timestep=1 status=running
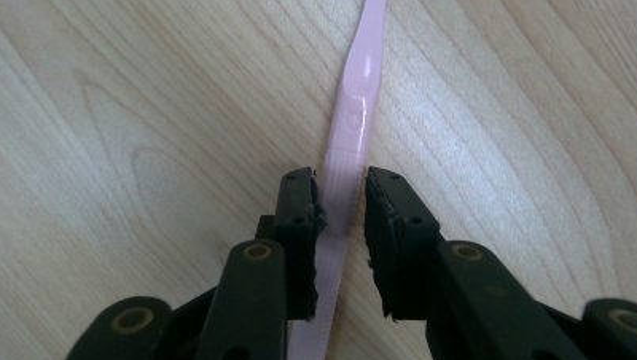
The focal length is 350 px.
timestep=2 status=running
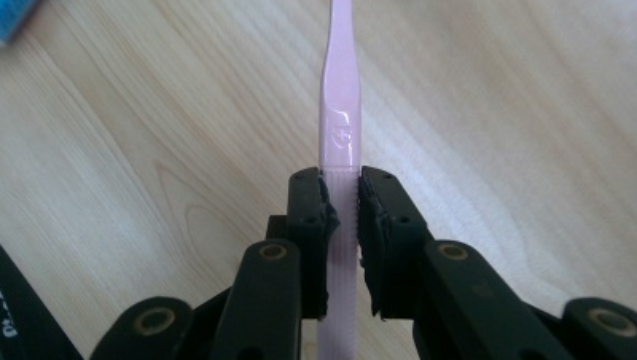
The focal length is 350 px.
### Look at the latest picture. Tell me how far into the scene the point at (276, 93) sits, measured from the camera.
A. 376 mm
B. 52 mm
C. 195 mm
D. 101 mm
C.

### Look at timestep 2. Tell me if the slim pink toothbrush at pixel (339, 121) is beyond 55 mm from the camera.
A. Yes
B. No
A.

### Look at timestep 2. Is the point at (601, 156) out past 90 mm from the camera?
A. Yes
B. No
A.

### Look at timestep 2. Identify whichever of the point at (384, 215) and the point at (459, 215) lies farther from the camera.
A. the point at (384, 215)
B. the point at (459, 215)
B.

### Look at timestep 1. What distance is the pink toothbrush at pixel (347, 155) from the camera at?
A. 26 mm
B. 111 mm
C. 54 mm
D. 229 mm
B.

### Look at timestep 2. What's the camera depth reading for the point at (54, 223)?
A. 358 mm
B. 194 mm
B.

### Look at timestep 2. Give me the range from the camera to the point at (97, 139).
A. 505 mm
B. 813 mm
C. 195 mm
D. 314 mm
C.

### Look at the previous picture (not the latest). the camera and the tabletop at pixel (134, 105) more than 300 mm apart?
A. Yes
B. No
B.

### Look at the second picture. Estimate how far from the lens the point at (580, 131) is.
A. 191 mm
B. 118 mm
A.

